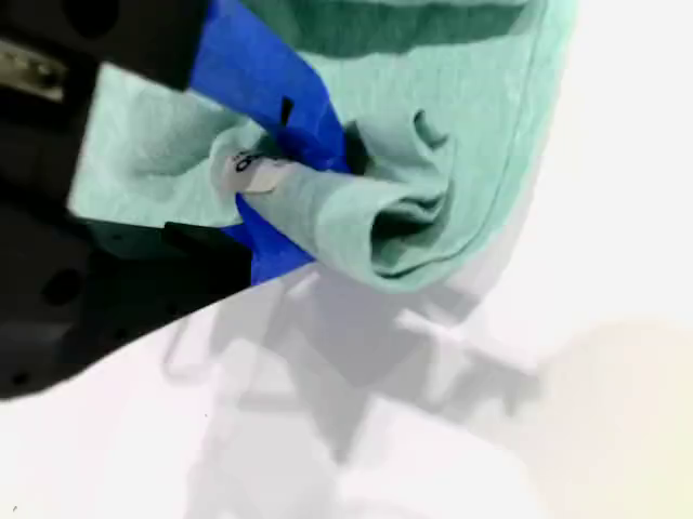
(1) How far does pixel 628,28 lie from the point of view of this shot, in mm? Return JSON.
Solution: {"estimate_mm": 117}
